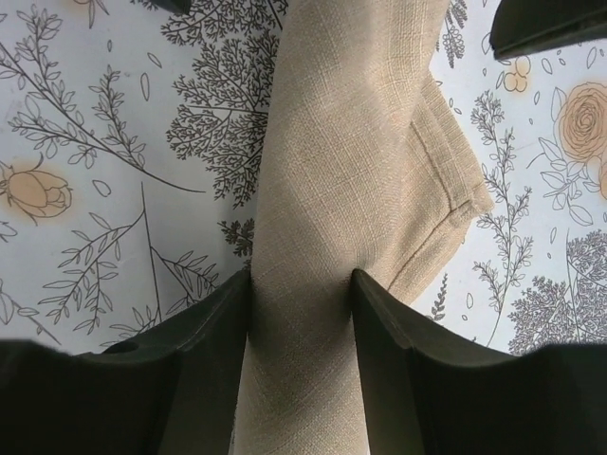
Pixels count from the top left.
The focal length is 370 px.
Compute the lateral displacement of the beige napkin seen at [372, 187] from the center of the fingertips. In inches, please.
Right 1.0in.

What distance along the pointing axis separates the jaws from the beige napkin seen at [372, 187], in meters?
Approx. 0.013m.

